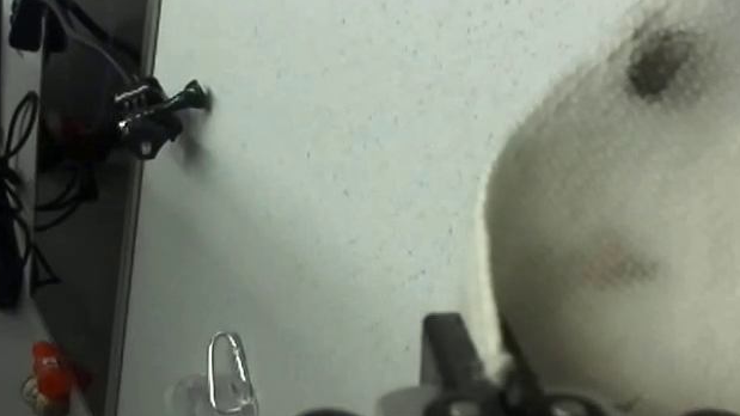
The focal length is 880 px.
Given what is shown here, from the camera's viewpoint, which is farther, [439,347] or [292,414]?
[292,414]

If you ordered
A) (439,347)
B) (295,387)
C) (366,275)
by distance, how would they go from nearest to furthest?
(439,347) < (366,275) < (295,387)

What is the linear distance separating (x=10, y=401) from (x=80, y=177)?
24.6 centimetres

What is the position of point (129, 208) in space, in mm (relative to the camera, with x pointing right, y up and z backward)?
(-188, 0, -673)

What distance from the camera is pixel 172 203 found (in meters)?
0.601

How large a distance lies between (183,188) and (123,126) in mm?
62

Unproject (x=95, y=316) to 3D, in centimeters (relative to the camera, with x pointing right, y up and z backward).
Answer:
(-24.6, -9.7, -76.4)

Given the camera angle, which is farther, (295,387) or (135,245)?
(135,245)

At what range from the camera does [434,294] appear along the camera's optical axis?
36.9 cm

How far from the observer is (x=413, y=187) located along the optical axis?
38.0 cm

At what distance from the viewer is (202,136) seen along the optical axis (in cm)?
55.5

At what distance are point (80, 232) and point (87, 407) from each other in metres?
0.164

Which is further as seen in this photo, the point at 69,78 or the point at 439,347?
the point at 69,78

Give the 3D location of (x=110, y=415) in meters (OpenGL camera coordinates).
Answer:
(-0.225, -0.180, -0.736)

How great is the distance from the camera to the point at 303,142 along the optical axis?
1.491 feet

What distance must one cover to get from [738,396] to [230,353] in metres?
0.374

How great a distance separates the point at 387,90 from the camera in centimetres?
39.3

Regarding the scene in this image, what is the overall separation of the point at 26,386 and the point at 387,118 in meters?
0.601

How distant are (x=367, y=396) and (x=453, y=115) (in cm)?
14.1

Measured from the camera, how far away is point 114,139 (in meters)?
0.701

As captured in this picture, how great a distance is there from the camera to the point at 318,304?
44.6 centimetres

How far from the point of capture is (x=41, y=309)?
92.2 centimetres

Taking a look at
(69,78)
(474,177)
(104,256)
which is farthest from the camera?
(69,78)
